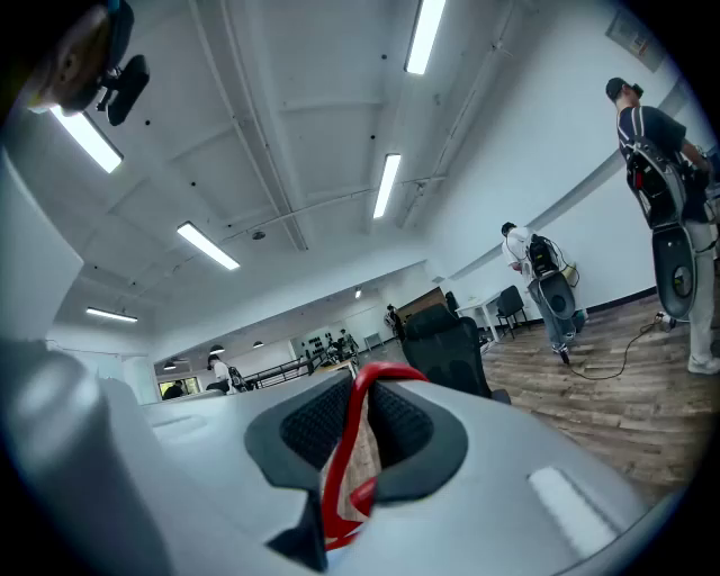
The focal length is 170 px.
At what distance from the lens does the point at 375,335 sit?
5.679 metres

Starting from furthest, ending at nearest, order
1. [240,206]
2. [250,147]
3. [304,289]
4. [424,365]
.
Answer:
[304,289], [240,206], [250,147], [424,365]

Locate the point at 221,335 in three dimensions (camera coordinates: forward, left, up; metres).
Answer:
(3.191, 3.181, -1.114)

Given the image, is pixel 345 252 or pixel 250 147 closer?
pixel 250 147

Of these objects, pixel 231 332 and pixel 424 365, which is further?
pixel 231 332

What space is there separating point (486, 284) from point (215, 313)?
19.614 feet

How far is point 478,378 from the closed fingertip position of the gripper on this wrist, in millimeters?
1077

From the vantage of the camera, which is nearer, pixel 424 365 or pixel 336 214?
pixel 424 365

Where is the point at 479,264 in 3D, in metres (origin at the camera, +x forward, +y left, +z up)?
(2.949, -2.377, 0.444)

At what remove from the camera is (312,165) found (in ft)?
7.059

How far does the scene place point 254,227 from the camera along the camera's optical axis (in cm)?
209.8

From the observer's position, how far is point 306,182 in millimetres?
2392

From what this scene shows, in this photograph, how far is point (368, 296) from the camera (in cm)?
593.0

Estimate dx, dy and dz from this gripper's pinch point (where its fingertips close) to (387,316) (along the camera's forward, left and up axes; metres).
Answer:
(5.839, -0.995, -0.993)

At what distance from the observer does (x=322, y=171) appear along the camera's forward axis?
2306 mm

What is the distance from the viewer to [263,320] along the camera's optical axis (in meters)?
3.422

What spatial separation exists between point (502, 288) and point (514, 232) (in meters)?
1.647

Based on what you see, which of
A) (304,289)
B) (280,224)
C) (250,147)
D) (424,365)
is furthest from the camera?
(304,289)

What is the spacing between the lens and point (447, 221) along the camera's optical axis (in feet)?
10.498

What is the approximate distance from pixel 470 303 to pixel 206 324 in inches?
233.96

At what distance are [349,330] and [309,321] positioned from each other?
1.343 metres

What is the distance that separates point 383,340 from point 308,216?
14.779 ft

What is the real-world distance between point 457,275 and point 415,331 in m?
3.228

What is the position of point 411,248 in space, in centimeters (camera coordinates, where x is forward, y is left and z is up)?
(417.6, -131.1, 100.2)

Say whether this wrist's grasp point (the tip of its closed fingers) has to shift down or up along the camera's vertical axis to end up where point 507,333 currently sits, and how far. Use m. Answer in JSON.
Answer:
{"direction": "down", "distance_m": 0.794}

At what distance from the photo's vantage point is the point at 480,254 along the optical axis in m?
2.754

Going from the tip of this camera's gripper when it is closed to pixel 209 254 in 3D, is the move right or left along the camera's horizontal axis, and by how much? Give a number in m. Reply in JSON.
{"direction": "left", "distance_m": 2.080}
